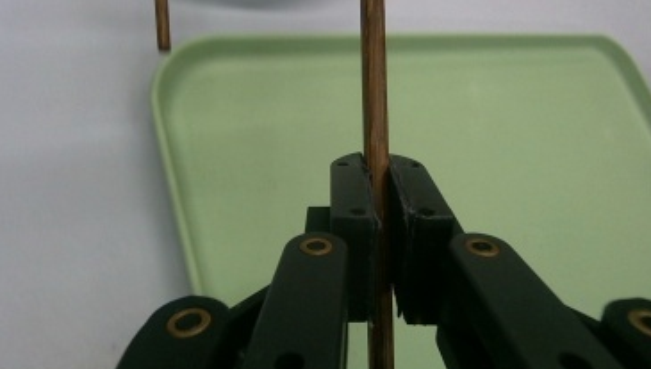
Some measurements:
Prompt: Is pixel 295,152 nearer to the point the photo was taken from than pixel 534,250? (Y/N)
Response: Y

Prompt: With pixel 211,6 as zero, what's the depth of pixel 453,100? Give it in millimeters. Just the number.
Response: 39

Prompt: What depth would a depth sensor at the camera report for pixel 494,348? Give it in millimeters. Just the number.
Response: 56

Prompt: Which one is more distant from the lens: pixel 493,129 or pixel 623,16?
Response: pixel 623,16

